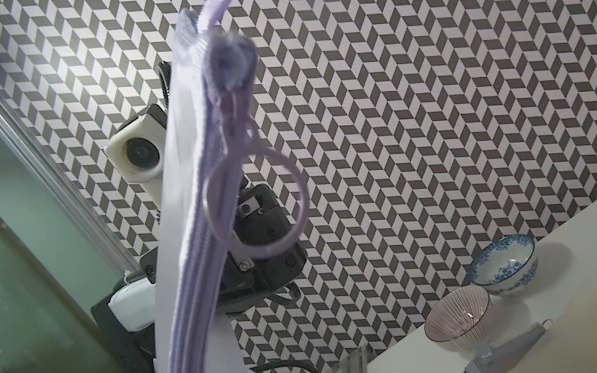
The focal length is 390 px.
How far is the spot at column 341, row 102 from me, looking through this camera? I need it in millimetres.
approx. 718mm
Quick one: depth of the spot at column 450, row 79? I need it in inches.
approx. 27.3in
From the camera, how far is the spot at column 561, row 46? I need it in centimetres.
approx. 66.4cm
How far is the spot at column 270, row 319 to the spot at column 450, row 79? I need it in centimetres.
approx. 56.2cm
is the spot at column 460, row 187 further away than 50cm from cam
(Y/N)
Y
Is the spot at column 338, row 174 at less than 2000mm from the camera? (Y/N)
Y
